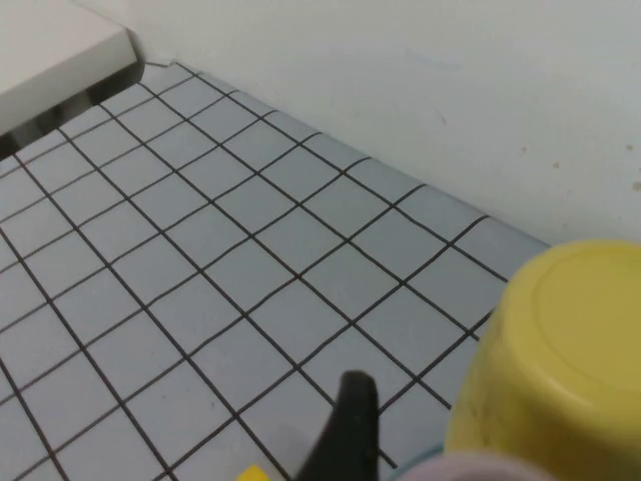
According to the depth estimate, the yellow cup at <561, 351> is 16.4 cm from the camera.
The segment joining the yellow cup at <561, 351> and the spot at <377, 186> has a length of 27.9 cm.
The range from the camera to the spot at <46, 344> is 37.4 cm.
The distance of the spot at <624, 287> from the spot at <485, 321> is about 17.8 cm.
